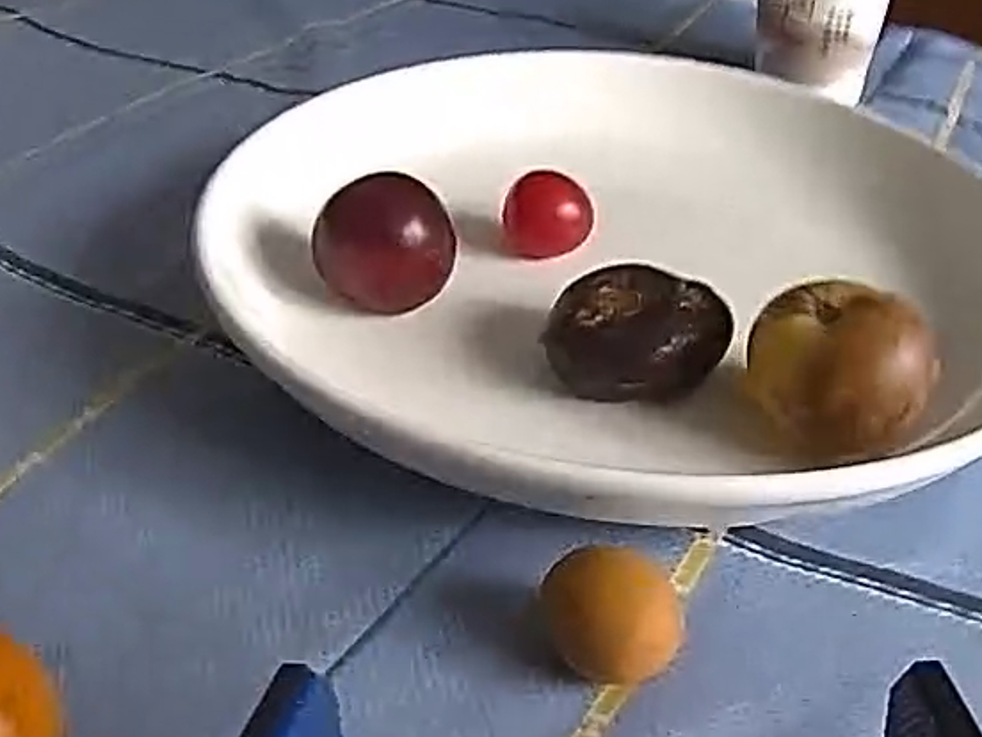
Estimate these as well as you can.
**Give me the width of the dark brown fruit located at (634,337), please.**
4.8 cm.

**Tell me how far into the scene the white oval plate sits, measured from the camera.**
39.8 cm.

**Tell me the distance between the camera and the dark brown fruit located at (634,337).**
27.0 cm.

